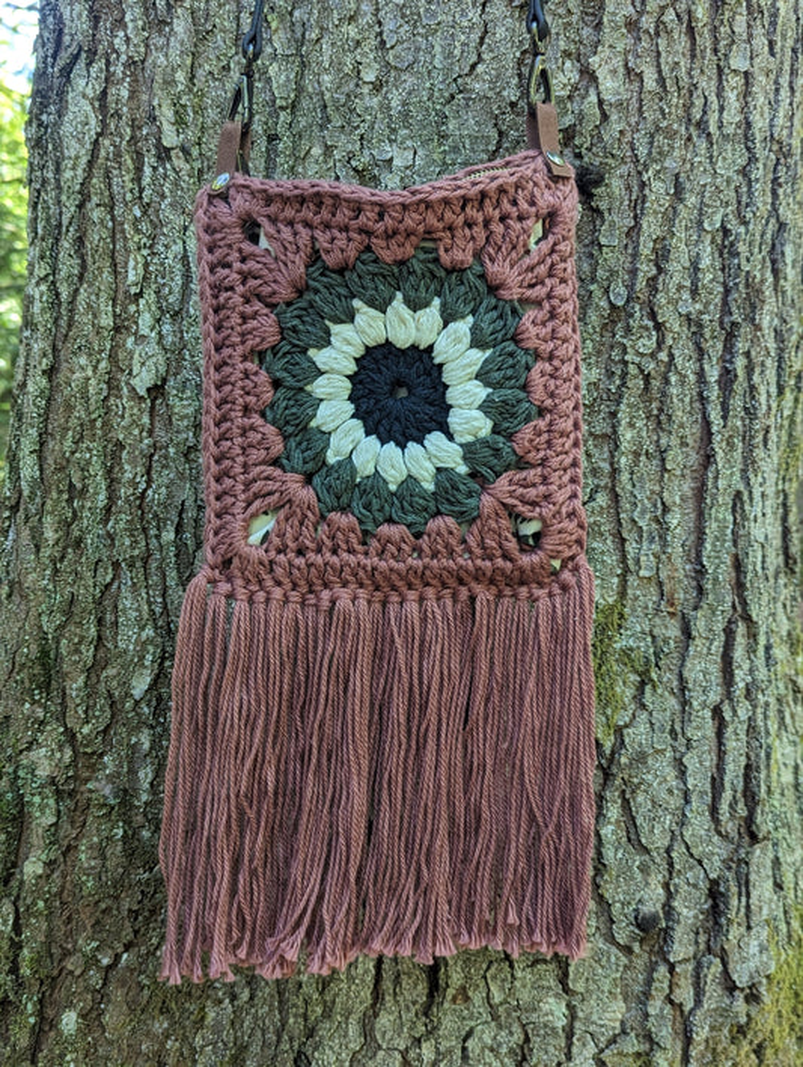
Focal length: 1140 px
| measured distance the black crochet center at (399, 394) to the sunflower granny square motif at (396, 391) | 2 millimeters |
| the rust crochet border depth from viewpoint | 472 millimeters |
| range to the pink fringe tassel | 463 millimeters |
